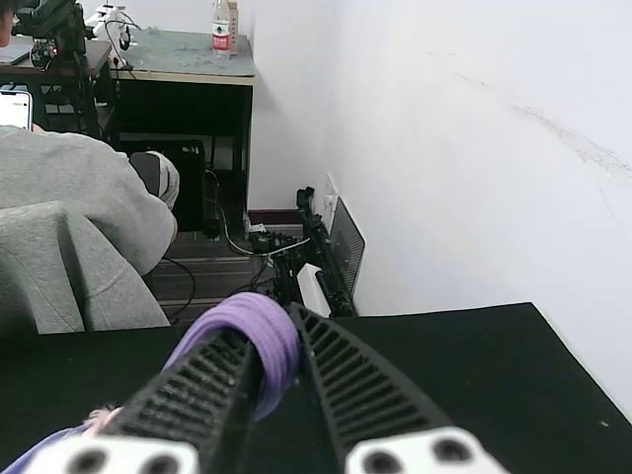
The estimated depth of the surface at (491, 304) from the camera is 0.723m.
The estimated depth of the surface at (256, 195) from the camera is 1.957m.
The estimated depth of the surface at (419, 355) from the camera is 0.526m.
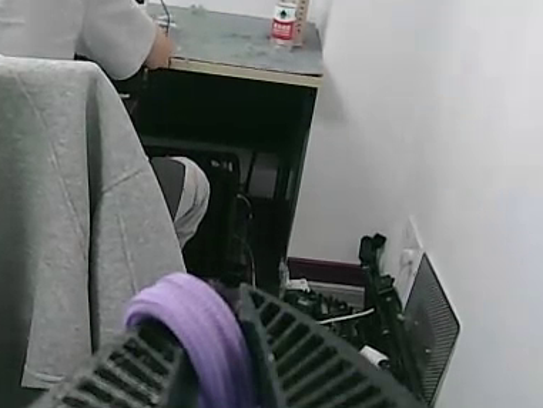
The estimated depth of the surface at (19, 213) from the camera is 0.647m.
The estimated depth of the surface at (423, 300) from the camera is 1.482m.
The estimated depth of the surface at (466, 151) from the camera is 1.333m.
